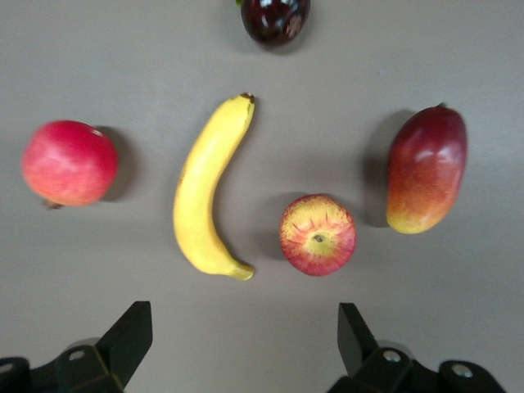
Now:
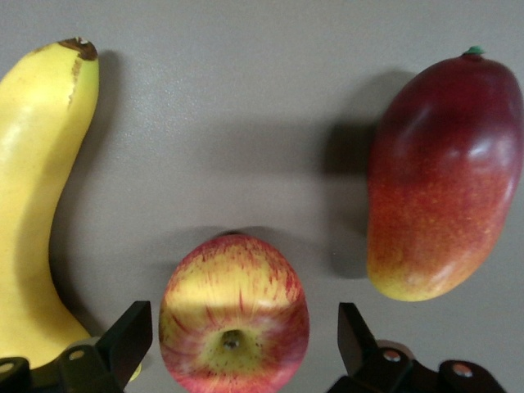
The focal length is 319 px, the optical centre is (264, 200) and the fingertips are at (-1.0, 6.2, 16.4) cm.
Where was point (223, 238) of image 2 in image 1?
[310, 195]
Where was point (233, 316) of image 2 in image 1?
[322, 224]
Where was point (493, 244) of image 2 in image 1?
[452, 200]
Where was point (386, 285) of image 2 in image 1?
[396, 223]
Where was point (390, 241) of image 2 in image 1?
[399, 198]
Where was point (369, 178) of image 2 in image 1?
[389, 165]
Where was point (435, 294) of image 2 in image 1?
[423, 227]
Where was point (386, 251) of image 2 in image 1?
[396, 204]
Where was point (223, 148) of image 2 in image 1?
[309, 151]
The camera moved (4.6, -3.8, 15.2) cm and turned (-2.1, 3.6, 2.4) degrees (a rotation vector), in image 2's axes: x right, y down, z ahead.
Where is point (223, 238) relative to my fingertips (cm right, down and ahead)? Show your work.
In image 1: (310, 195)
Lens distortion: small
With the camera's turn undone = (310, 195) rotated by (2.1, -3.6, -2.4) degrees = (289, 182)
Shift in x = 289 - 223 = 66 px
Pixels from centre = 289 - 264 = 25 px
Depth = (focal length * move right - pixels from centre * move ahead) / shift = (319 * 4.6 - 25 * 15.2) / 66 = (1467.4 - 380) / 66 = 1087.4 / 66 = 16.5 cm
Right of the camera = (x - centre x) * depth / focal length = (223 - 264) * 16.5 / 319 = -2.1 cm
Down from the camera = (y - centre y) * depth / focal length = (238 - 200) * 16.5 / 319 = 2.0 cm
Offset = (right, down, depth) - fingertips = (-2.1, 2.0, 16.5) - (-1.0, 6.2, 16.4) = (-1.1, -4.2, 0.1) cm
Would the fingertips close on that exact spot? no
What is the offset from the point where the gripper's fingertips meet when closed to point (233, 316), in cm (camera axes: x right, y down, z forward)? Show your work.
In image 1: (322, 224)
Lens distortion: small
With the camera's turn undone = (322, 224) rotated by (2.1, -3.6, -2.4) degrees = (302, 210)
Shift in y = 210 - 316 = -106 px
Pixels from centre = 210 - 200 = 10 px
Depth = (focal length * move down - pixels from centre * move ahead) / shift = (319 * (-3.8) - 10 * 15.2) / (-106) = (-1212.2 - 152) / (-106) = -1364.2 / (-106) = 12.9 cm
Right of the camera = (x - centre x) * depth / focal length = (233 - 264) * 12.9 / 319 = -1.3 cm
Down from the camera = (y - centre y) * depth / focal length = (316 - 200) * 12.9 / 319 = 4.7 cm
Offset = (right, down, depth) - fingertips = (-1.3, 4.7, 12.9) - (-1.0, 6.2, 16.4) = (-0.3, -1.5, -3.5) cm
Would the fingertips close on that exact spot? no
